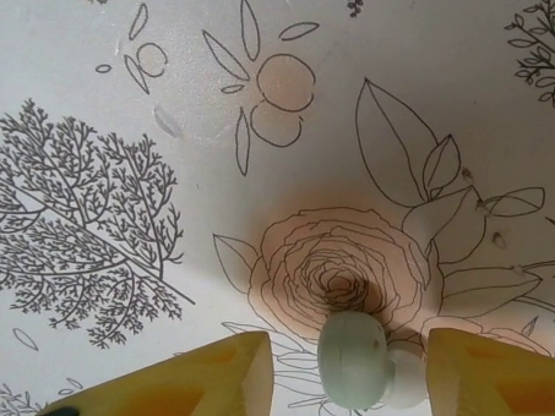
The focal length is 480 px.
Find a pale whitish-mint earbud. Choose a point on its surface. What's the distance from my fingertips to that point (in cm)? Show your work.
Where the fingertips would meet: at (350, 351), depth ~ 9.3 cm
Pale whitish-mint earbud: at (363, 375), depth ~ 9.5 cm
Ahead = object depth - fingertip depth = 9.5 - 9.3 = 0.2 cm
Right of the fingertips ~ 0.3 cm
Down from the fingertips ~ 0.6 cm
Total distance = sqrt(ahead**2 + right**2 + down**2) = sqrt(0.2**2 + 0.3**2 + 0.6**2) = 0.7 cm
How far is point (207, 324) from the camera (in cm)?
11.3
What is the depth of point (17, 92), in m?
0.091
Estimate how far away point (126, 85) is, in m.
0.088
